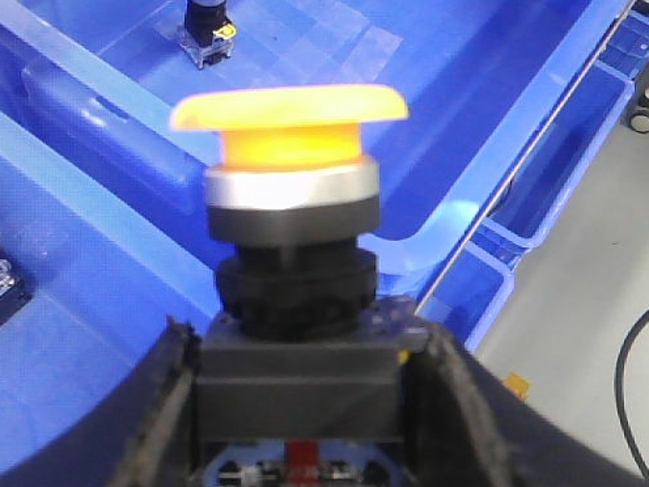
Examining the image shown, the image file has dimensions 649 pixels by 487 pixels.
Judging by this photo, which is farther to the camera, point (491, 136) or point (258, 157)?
point (491, 136)

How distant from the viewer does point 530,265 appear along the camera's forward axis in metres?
1.43

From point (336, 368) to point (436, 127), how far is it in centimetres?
43.3

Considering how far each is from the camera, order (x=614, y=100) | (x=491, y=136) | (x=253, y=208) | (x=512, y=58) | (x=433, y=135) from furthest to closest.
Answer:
(x=614, y=100) → (x=512, y=58) → (x=433, y=135) → (x=491, y=136) → (x=253, y=208)

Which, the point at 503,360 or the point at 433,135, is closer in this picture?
the point at 433,135

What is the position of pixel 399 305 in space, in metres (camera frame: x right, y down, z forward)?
(0.014, 0.011, 0.119)

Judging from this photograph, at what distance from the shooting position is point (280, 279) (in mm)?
103

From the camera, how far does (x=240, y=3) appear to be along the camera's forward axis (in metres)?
0.57

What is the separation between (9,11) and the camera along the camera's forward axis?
0.994 feet

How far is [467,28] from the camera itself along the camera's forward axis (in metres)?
0.58

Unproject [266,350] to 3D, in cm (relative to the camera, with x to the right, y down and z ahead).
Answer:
(-0.9, 1.7, 10.2)

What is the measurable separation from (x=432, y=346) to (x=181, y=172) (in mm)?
209

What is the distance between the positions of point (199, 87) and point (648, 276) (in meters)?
1.22

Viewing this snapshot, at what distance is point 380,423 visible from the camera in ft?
0.33

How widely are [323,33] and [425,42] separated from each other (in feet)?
0.29

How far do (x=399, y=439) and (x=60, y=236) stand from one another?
9.08 inches

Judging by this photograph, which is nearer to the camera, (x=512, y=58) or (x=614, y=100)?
(x=512, y=58)

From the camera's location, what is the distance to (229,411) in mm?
101

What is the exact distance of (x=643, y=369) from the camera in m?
1.31

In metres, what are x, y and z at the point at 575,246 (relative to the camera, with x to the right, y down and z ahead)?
(0.552, 0.006, 1.457)

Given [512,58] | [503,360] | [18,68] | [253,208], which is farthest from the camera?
[503,360]

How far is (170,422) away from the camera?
0.280ft

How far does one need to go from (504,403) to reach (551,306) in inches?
53.77
